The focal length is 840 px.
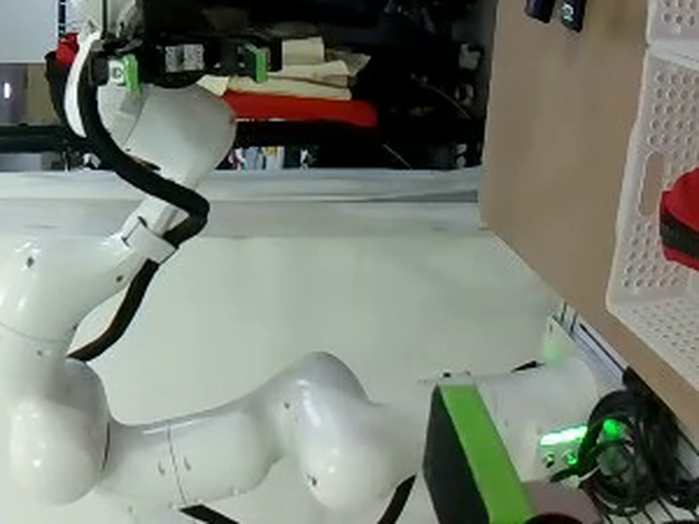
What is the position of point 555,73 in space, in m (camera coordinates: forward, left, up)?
(0.888, -0.228, 0.198)

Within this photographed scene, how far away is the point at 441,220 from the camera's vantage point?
2243mm

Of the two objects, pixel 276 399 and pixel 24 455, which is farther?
pixel 276 399

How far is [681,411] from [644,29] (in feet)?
1.100

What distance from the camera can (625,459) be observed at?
0.954 m

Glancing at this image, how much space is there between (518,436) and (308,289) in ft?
3.626

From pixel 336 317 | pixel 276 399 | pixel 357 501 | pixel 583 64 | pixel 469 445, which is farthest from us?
pixel 336 317

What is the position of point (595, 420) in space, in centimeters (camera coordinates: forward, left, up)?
(99.8, -30.3, -19.5)

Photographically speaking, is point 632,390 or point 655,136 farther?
point 632,390

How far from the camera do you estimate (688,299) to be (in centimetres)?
67.2

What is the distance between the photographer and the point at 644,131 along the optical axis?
0.626m

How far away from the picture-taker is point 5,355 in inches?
33.50

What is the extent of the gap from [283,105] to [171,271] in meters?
0.524

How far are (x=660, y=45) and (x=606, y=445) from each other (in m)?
0.550

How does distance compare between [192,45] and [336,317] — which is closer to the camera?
[192,45]

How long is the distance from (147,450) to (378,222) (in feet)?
4.319

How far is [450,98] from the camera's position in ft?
9.889

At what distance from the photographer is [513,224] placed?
1008 millimetres

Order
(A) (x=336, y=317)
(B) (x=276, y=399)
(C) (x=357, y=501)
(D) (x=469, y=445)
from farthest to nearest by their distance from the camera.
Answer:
(A) (x=336, y=317), (B) (x=276, y=399), (C) (x=357, y=501), (D) (x=469, y=445)

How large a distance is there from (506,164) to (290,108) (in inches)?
48.00

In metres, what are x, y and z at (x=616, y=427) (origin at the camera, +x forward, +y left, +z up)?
(0.975, -0.323, -0.200)

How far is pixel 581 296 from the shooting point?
2.821 ft

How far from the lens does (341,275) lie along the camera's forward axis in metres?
2.096
